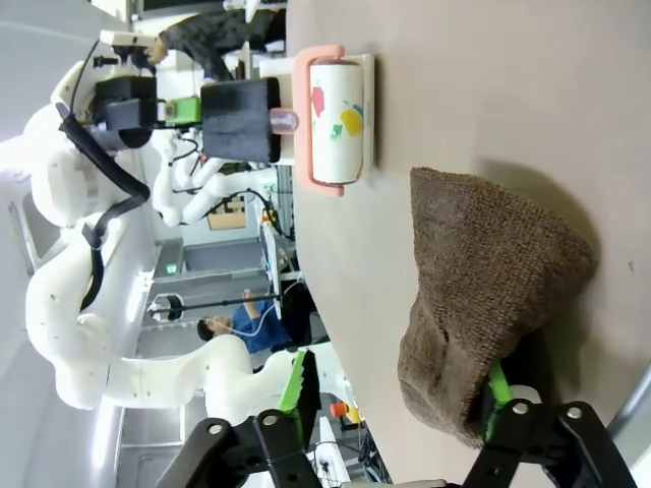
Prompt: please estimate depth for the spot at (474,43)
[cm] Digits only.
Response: 16.6

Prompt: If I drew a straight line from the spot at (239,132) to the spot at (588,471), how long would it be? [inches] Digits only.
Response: 13.9

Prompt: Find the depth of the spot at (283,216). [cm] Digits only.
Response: 214.8

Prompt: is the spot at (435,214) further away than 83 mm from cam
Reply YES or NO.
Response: YES

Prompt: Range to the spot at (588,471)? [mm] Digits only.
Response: 60

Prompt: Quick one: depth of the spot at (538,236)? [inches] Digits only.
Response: 4.2

